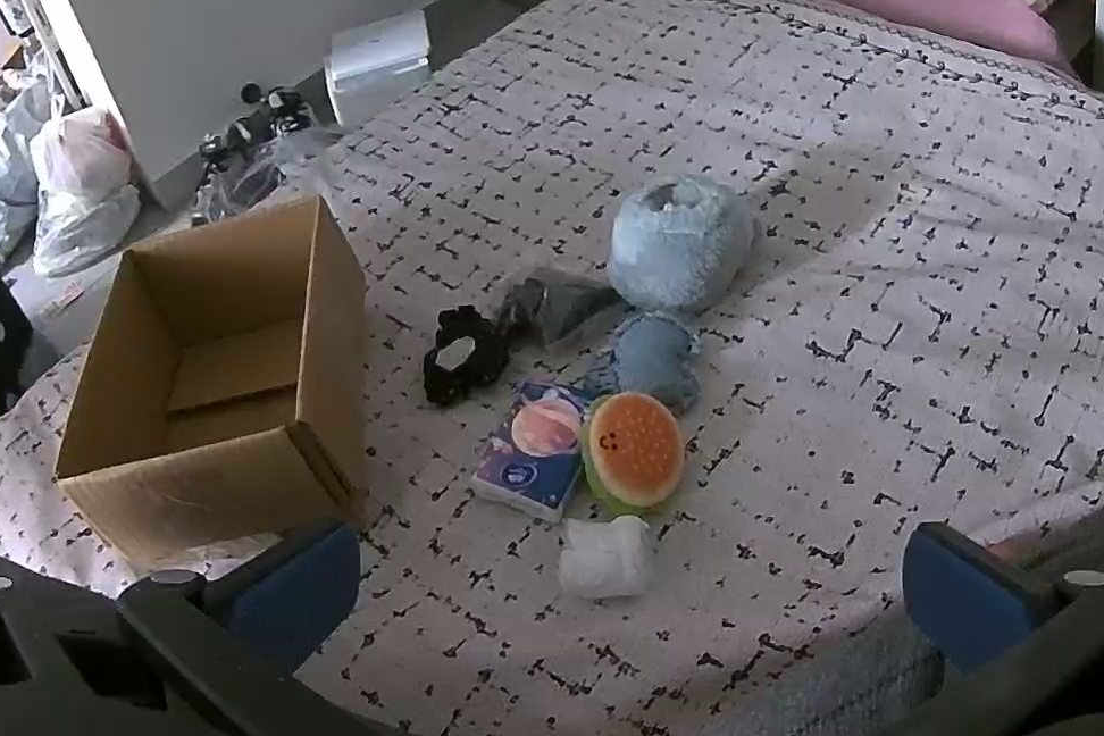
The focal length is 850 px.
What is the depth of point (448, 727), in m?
0.37
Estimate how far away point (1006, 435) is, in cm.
43.3
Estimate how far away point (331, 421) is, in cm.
42.7
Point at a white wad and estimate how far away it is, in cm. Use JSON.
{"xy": [601, 555], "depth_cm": 39.0}
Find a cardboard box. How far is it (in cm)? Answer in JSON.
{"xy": [219, 386], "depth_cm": 53.4}
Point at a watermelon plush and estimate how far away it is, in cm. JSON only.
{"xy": [635, 448], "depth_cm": 42.3}
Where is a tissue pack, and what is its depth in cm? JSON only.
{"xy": [530, 463], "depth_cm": 43.6}
